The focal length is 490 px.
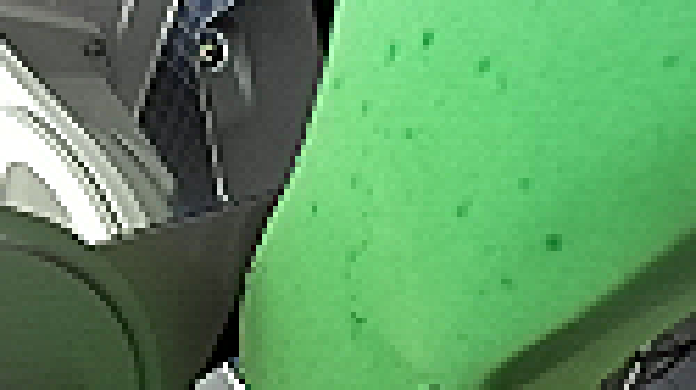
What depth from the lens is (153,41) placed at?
3.882ft

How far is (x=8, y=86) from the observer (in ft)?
2.527

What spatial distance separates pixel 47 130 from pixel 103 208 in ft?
0.491

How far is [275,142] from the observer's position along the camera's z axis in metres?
0.660

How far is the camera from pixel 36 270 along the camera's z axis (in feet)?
0.485

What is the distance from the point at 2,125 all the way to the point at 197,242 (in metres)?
0.695

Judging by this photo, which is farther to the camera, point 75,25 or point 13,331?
point 75,25

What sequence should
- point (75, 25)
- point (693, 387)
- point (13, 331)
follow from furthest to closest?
point (75, 25) > point (693, 387) > point (13, 331)

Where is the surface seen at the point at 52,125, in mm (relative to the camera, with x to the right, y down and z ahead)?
(-432, -102, 732)

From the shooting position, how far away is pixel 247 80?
68.6cm

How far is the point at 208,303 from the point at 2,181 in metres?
0.790

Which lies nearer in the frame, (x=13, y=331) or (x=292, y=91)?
(x=13, y=331)

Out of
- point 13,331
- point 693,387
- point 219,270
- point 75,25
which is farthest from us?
point 75,25

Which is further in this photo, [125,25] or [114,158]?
[125,25]

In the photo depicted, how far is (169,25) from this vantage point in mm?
1169

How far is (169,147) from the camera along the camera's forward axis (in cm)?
126.7

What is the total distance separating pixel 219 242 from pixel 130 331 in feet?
0.231

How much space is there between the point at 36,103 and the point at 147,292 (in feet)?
2.262

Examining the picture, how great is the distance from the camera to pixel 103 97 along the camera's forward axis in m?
1.064

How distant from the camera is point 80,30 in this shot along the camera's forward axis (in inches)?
39.65

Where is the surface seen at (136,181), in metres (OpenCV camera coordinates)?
(-0.314, -0.021, 0.739)

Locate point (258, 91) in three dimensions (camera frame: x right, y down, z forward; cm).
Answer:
(-12.1, -14.1, 67.2)
